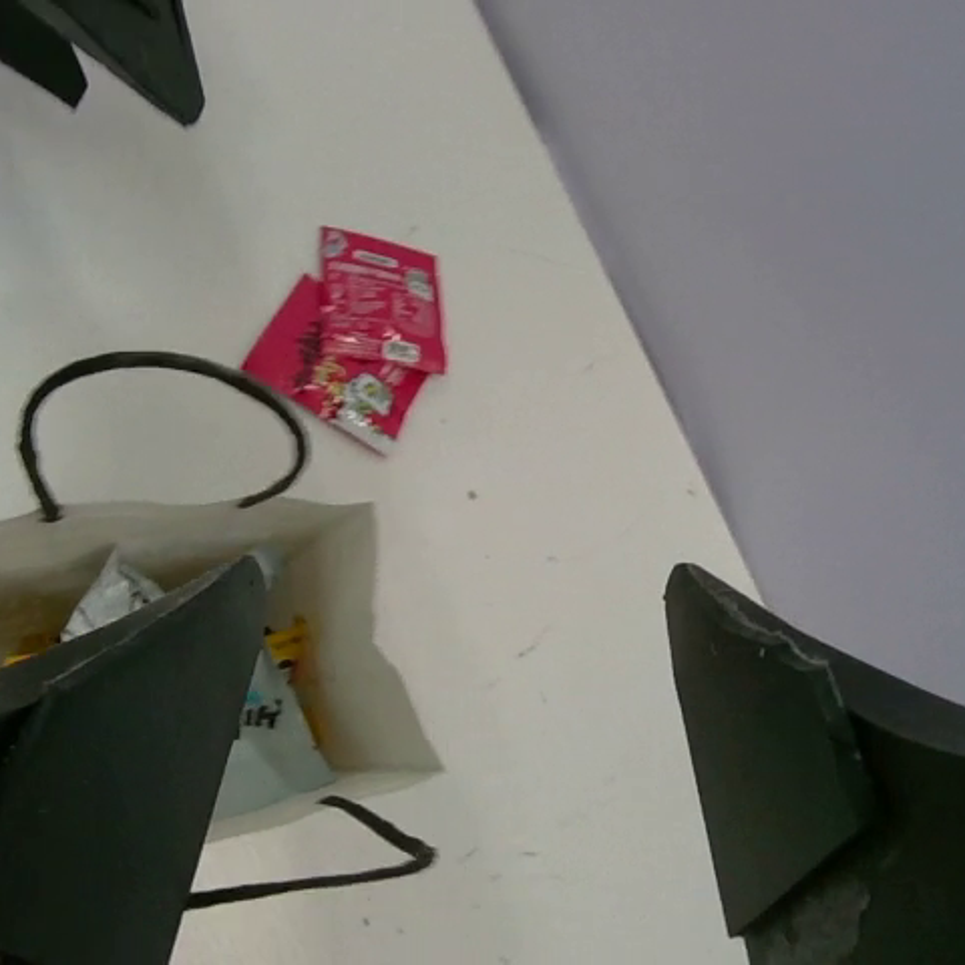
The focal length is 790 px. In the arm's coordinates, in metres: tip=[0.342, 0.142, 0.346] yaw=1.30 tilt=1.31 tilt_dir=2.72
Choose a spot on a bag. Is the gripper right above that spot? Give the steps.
Bag: pixel (11, 577)
Going straight down, the gripper lands at: (171, 725)
Error right in the image ≈ -0.082 m
Error up in the image ≈ 0.029 m
Image right, in the arm's axes = (cos(yaw), sin(yaw)) = (cos(1.30), sin(1.30)) = (0.267, 0.964)
Image up, in the arm's axes = (-sin(yaw), cos(yaw)) = (-0.964, 0.267)
Move = error right × image right + error up × image up = -0.082 × (0.267, 0.964) + 0.029 × (-0.964, 0.267) = (-0.050, -0.071) m
New position = tip + move = (0.342, 0.142) + (-0.050, -0.071) = (0.292, 0.071) m
Length of the move = √((-0.050)² + (-0.071)²) = 0.087 m
Lined up (within 0.02 m)? 0.087 ≥ 0.02, so no
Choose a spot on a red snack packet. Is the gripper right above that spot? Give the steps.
Red snack packet: pixel (382, 282)
Going straight down, the gripper lands at: (171, 725)
Error right in the image ≈ 0.089 m
Error up in the image ≈ 0.303 m
Image right, in the arm's axes = (cos(yaw), sin(yaw)) = (cos(1.30), sin(1.30)) = (0.267, 0.964)
Image up, in the arm's axes = (-sin(yaw), cos(yaw)) = (-0.964, 0.267)
Move = error right × image right + error up × image up = 0.089 × (0.267, 0.964) + 0.303 × (-0.964, 0.267) = (-0.268, 0.167) m
New position = tip + move = (0.342, 0.142) + (-0.268, 0.167) = (0.074, 0.309) m
Length of the move = √((-0.268)² + 0.167²) = 0.316 m
Lined up (within 0.02 m)? 0.316 ≥ 0.02, so no
